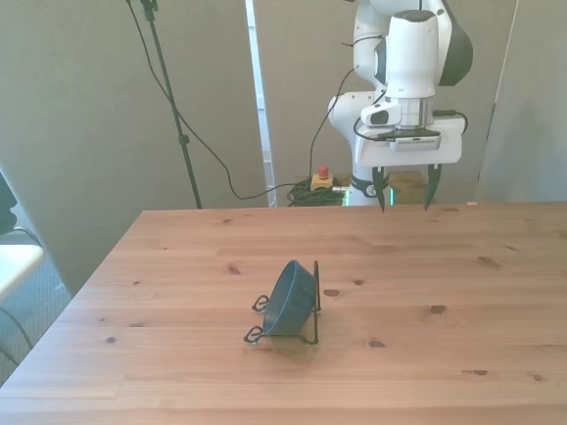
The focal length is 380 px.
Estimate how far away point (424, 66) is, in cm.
61.7
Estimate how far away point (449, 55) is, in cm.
68.4
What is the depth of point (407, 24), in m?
0.60
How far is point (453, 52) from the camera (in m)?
0.68
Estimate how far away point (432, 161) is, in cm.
71.3
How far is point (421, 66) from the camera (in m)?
0.62
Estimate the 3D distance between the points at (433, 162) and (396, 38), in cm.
22.4
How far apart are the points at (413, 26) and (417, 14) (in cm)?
2.4
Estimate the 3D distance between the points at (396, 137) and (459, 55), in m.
0.18
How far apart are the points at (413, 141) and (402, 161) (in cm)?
3.9
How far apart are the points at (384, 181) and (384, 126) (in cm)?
11.1
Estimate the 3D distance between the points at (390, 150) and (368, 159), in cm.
4.2
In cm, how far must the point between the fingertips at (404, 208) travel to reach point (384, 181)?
7.8
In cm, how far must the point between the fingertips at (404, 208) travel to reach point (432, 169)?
9.4
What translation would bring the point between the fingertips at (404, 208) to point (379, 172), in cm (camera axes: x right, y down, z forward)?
-5.9, -6.4, -4.4
